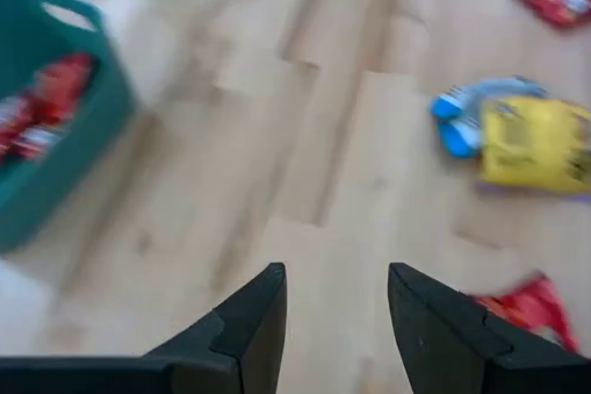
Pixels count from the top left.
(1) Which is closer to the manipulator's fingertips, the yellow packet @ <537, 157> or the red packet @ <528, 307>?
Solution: The red packet.
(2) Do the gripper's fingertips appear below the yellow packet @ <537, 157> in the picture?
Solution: Yes.
